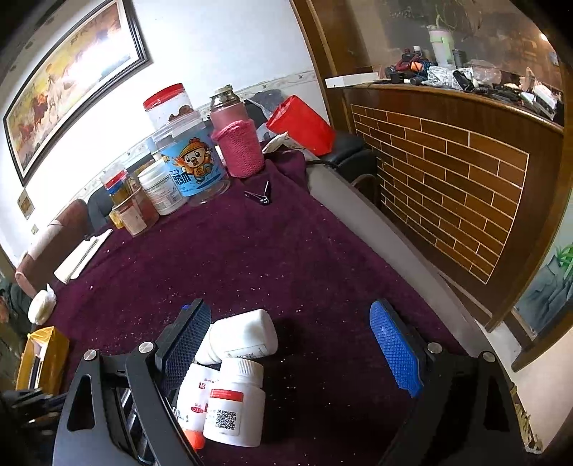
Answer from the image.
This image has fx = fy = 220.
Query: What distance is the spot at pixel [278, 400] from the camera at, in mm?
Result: 117 mm, roughly.
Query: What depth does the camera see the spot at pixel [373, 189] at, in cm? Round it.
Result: The depth is 108 cm.
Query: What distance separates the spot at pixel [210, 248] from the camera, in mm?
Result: Approximately 268 mm.
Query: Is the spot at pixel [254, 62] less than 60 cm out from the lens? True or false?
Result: False
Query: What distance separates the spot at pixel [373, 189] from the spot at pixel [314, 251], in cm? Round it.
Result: Around 101 cm.
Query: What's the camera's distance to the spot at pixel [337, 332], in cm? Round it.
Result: Looks like 14 cm.
